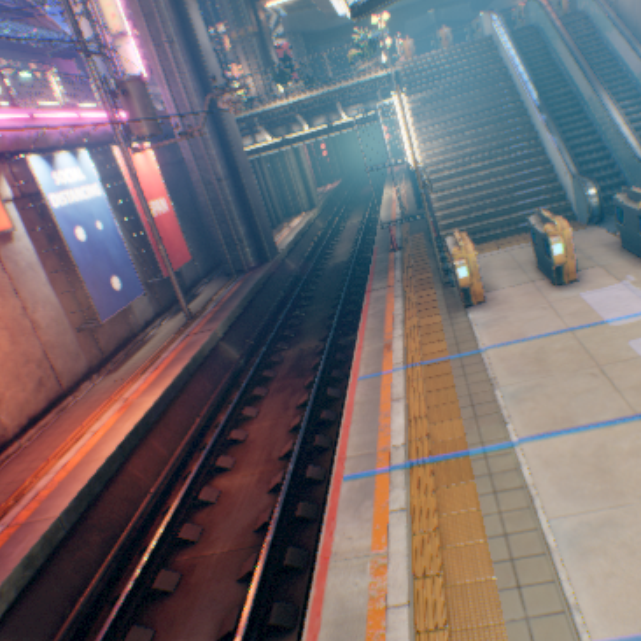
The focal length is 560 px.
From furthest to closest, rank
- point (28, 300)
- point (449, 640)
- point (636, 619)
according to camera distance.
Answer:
point (28, 300)
point (449, 640)
point (636, 619)

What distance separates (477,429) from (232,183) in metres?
17.2

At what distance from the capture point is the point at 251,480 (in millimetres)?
10689

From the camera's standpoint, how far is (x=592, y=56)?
20258 mm

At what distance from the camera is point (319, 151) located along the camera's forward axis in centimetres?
5873

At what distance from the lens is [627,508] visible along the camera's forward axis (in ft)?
18.1

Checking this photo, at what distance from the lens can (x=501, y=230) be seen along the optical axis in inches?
648

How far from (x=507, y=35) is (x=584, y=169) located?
7026 millimetres

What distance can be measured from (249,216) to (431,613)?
65.0ft

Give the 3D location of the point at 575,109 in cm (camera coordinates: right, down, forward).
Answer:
(902, -743, 1889)

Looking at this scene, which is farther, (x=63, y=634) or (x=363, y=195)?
(x=363, y=195)

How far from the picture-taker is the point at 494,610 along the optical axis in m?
4.99

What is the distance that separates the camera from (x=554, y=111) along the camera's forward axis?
19303 millimetres

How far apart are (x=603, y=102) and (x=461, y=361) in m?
12.6

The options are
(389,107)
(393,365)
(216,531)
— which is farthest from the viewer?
(389,107)

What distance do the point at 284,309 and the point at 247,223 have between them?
455 centimetres

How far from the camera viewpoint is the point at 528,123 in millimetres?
18805

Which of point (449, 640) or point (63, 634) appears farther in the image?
point (63, 634)

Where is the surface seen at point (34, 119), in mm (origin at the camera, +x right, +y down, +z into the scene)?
(-7731, -5482, 15884)

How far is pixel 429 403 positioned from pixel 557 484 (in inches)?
111

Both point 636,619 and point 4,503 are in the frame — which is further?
point 4,503

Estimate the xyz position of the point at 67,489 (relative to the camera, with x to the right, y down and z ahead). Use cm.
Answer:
(-421, 284, 989)

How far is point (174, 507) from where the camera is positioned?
32.7 ft
